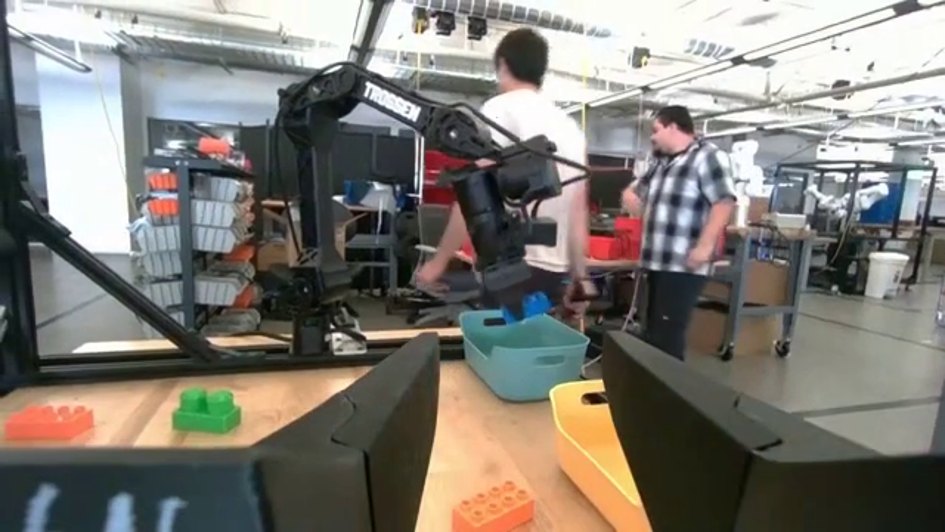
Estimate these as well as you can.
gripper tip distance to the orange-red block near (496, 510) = 12.8 in.
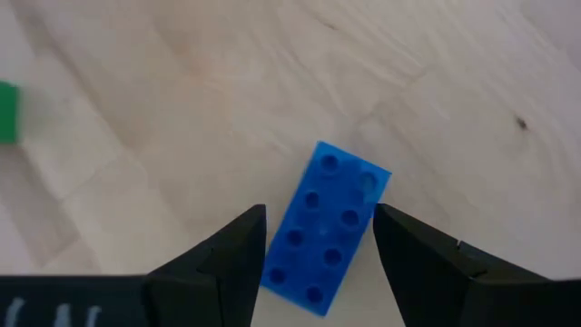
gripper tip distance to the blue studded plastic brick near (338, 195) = 0.4 in.
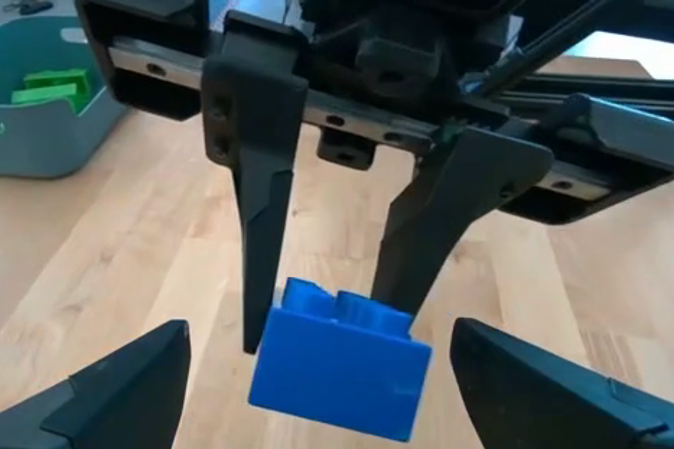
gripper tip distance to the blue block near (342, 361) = 0.6 in.
